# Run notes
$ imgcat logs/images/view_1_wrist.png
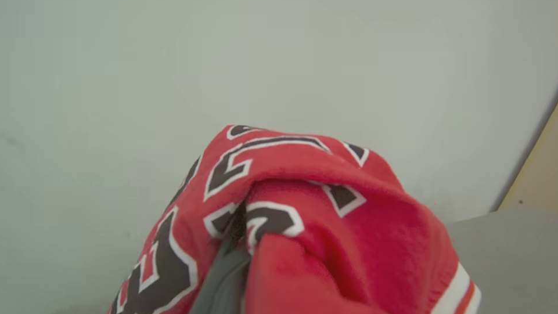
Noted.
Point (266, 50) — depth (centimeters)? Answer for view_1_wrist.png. 43.0
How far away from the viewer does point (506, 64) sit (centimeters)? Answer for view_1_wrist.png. 61.2
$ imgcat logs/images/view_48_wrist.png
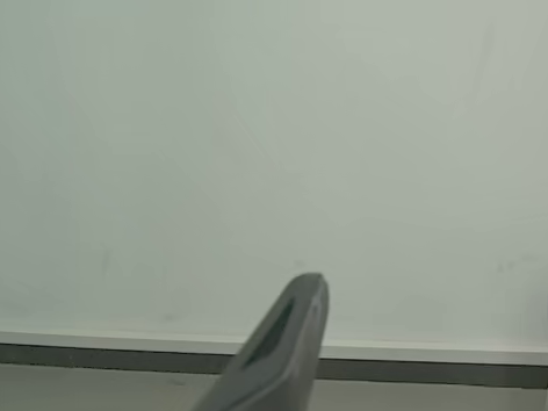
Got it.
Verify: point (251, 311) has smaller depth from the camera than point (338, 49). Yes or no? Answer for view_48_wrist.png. no
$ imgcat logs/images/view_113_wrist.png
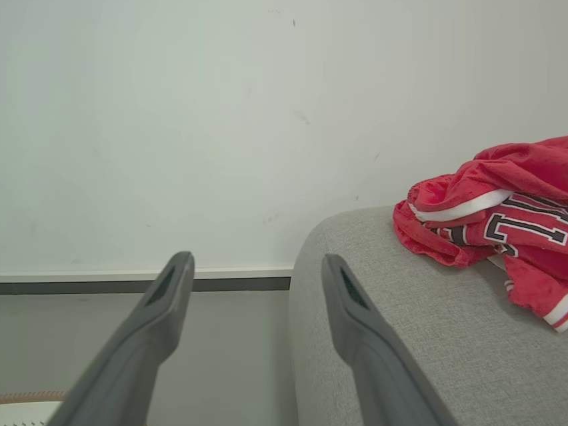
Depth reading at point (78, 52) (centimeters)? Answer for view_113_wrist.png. 59.0
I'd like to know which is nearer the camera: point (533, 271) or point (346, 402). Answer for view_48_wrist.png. point (533, 271)
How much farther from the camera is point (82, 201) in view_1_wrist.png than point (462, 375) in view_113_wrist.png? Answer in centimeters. 17.3
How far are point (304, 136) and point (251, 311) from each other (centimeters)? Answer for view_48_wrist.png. 28.7
